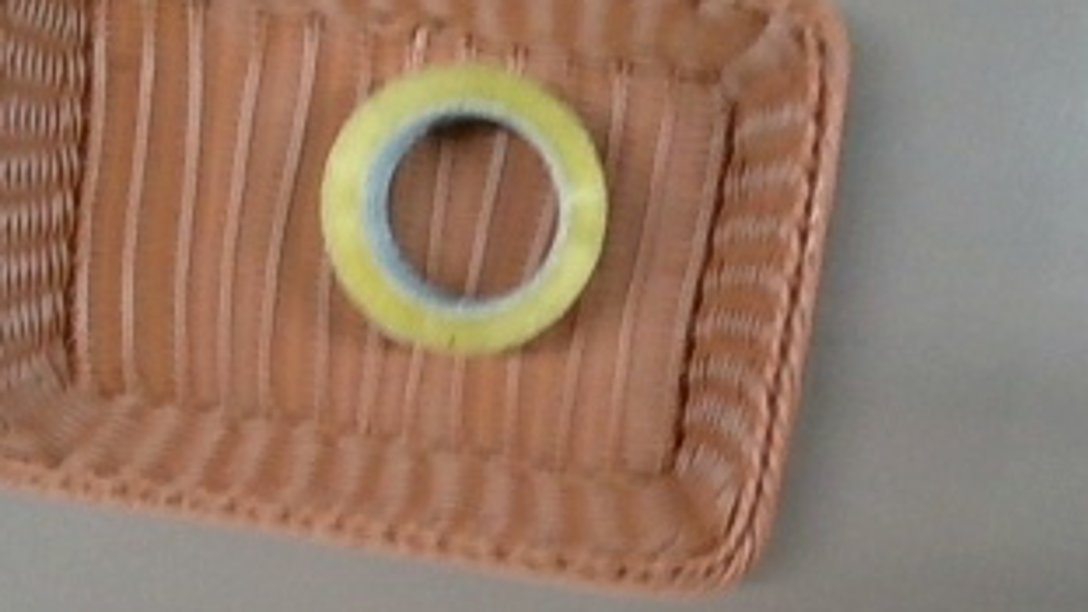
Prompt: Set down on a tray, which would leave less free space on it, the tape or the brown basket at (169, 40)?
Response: the brown basket

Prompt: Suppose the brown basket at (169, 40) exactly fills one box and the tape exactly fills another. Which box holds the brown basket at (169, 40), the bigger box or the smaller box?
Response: the bigger box

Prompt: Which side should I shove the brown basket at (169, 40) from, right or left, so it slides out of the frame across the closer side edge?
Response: right

